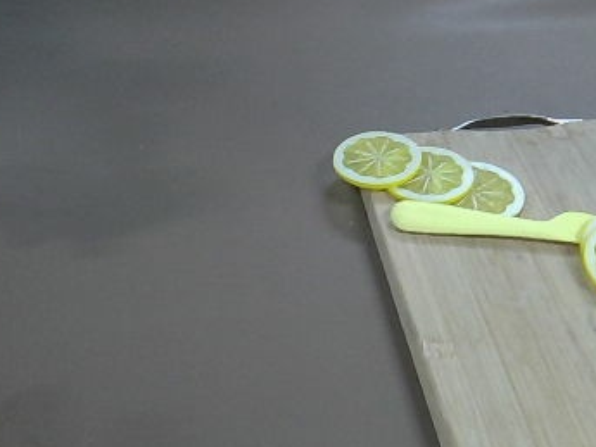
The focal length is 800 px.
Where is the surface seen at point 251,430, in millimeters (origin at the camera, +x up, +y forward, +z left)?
(-106, 405, 24)

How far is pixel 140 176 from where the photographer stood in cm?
54.3

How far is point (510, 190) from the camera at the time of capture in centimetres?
51.4

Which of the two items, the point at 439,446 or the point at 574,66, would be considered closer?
the point at 439,446

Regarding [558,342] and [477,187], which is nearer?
[558,342]

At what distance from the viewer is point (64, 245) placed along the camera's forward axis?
1.616ft

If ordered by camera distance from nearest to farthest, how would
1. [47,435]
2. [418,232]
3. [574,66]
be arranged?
1. [47,435]
2. [418,232]
3. [574,66]

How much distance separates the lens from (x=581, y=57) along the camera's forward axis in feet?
2.21

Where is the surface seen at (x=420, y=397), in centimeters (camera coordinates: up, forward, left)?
(-9.3, 42.5, -6.6)

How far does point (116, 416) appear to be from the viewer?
0.41 meters

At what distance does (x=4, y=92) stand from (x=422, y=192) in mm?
327

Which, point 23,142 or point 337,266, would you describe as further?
point 23,142

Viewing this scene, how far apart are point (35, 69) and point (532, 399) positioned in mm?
447

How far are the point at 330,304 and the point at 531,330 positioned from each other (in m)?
0.11

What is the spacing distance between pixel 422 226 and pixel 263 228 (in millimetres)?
101

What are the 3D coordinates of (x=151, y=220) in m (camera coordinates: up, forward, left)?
(0.002, 0.514, 0.095)

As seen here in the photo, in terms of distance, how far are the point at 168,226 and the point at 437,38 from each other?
312 mm

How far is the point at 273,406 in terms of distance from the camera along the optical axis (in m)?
0.42

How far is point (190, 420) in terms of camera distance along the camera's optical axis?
0.41 metres

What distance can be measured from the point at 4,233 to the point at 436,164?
280 millimetres

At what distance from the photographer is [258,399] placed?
41.9 cm

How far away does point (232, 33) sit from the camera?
2.232 ft

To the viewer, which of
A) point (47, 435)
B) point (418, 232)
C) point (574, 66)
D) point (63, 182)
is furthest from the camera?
point (574, 66)
